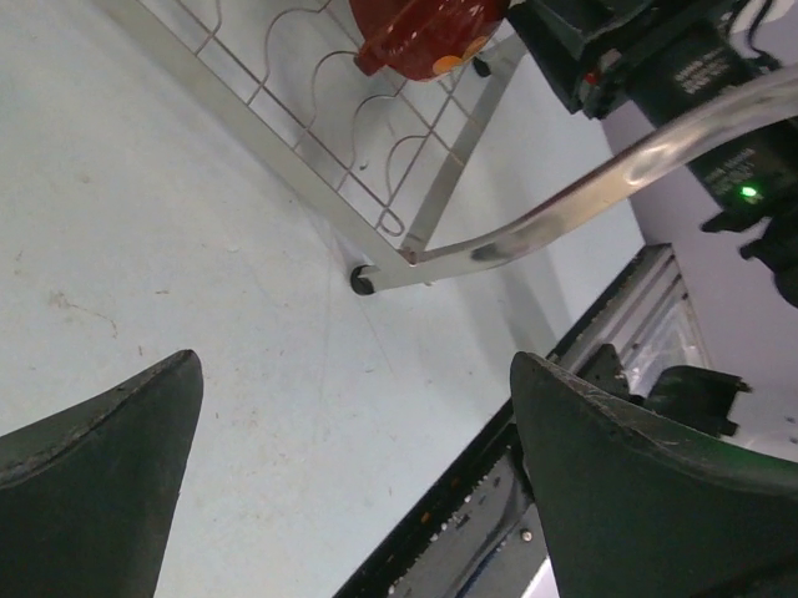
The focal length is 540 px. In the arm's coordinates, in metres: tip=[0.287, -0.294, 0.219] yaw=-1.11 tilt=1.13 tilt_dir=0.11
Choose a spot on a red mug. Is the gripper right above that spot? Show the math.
Red mug: pixel (424, 34)
Spot straight below the gripper: (152, 370)
Gap right in the picture ~ 0.129 m
Gap up in the picture ~ 0.208 m
Picture right, in the arm's axes = (cos(yaw), sin(yaw)) = (cos(-1.11), sin(-1.11)) = (0.445, -0.896)
Picture up, in the arm's axes = (-sin(yaw), cos(yaw)) = (0.896, 0.445)
Move = gap right * picture right + gap up * picture up = 0.129 * (0.445, -0.896) + 0.208 * (0.896, 0.445) = (0.244, -0.023) m
Target = tip + move = (0.287, -0.294) + (0.244, -0.023) = (0.531, -0.317) m
Length of the move = sqrt(0.244**2 + (-0.023)**2) = 0.245 m
Lined up (within 0.02 m)? 0.245 >= 0.02, so no
